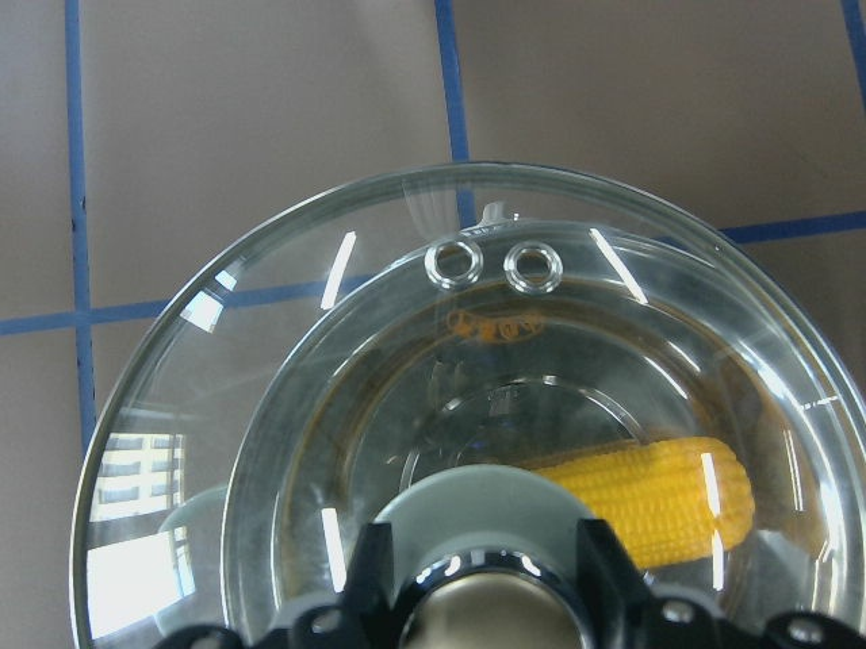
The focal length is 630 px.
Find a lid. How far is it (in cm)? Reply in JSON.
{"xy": [422, 323], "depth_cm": 26.4}
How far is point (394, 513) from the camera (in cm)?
15.4
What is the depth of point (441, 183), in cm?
21.6
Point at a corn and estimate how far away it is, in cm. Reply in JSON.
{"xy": [674, 496], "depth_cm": 24.8}
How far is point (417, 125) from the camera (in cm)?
38.3
